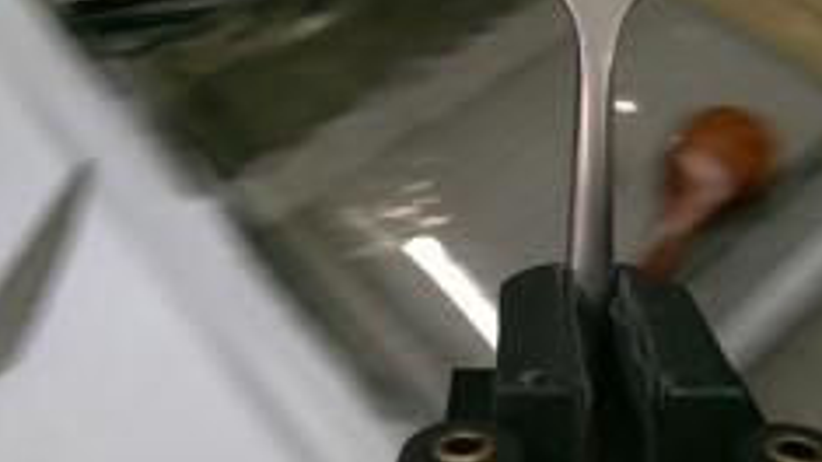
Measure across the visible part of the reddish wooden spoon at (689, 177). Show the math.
Real size ≈ 3.2 cm
Opposite edges: (666, 150), (718, 211)
Size in pixels = √((718 − 666)² + (211 − 150)²) = 80 px
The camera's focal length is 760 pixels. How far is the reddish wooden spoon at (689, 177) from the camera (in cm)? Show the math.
Depth = focal length × real size ÷ size in pixels = 760 × 3.2 ÷ 80 = 30.4 cm
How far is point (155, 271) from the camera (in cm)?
29.2
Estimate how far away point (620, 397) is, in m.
0.08
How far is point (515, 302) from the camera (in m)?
0.09
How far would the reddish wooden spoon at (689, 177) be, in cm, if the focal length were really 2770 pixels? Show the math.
Depth = focal length × real size ÷ size in pixels = 2770 × 3.2 ÷ 80 = 110.8 cm
